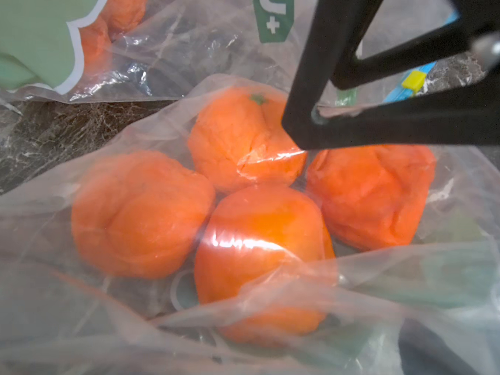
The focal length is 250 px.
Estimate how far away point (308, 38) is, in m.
0.068
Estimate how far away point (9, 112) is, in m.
0.203
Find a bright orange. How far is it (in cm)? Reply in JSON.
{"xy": [370, 184], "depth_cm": 12.6}
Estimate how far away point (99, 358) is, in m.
0.136
